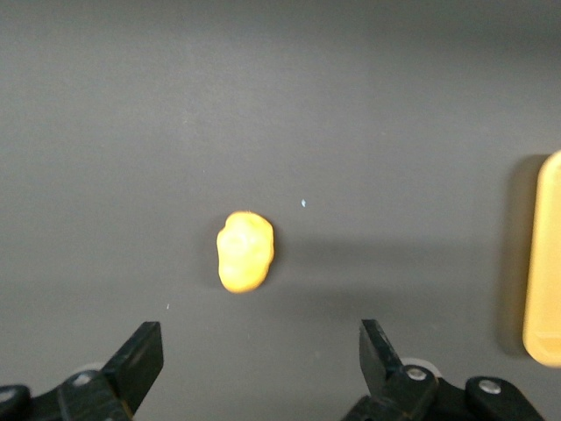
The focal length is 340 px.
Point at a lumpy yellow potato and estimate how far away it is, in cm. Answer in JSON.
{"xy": [244, 241], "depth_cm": 37.7}
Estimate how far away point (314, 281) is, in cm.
43.3
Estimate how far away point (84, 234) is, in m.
0.424
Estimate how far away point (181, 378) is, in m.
0.452
